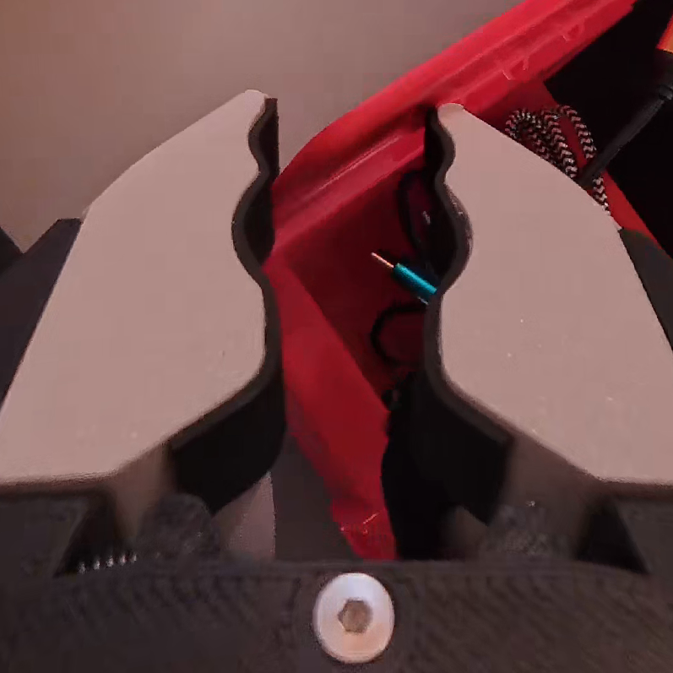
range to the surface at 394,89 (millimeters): 119
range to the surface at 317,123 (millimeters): 214
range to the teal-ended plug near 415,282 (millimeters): 202
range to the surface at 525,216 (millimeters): 94
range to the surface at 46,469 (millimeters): 70
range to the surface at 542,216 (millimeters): 94
